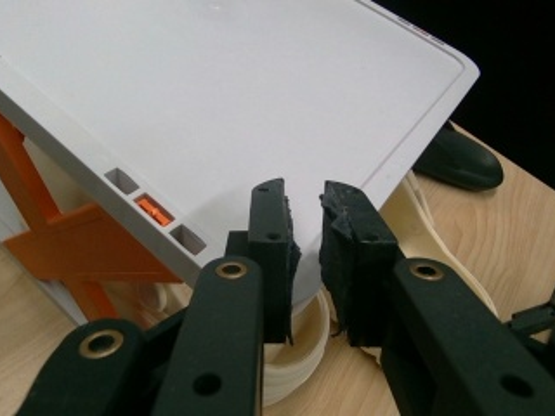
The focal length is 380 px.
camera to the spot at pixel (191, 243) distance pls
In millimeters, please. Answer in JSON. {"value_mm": 92}
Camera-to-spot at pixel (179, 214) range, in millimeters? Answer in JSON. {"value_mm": 96}
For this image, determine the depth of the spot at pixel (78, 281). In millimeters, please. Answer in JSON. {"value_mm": 179}
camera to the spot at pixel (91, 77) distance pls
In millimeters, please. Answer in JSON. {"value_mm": 127}
